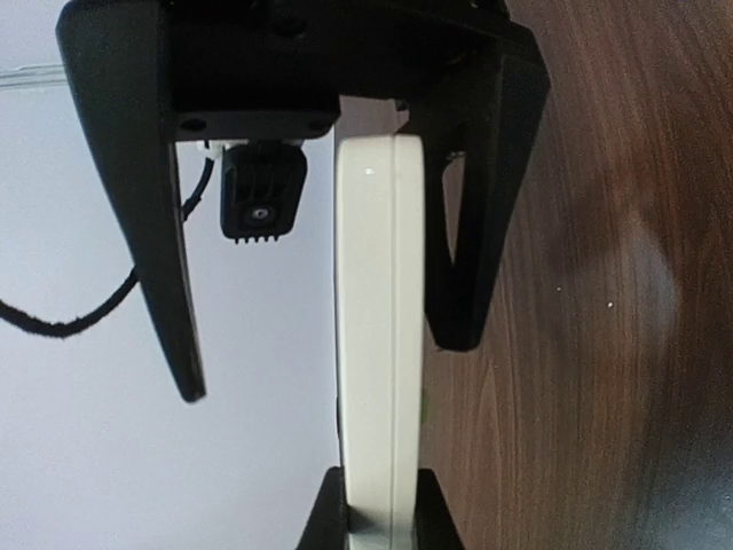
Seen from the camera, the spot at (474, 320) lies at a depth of 9.6 centimetres.
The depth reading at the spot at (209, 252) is 66.1 centimetres.
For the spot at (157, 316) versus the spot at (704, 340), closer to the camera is the spot at (157, 316).
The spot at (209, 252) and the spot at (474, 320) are 65.9 centimetres apart.
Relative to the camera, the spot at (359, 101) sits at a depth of 60.2 centimetres.
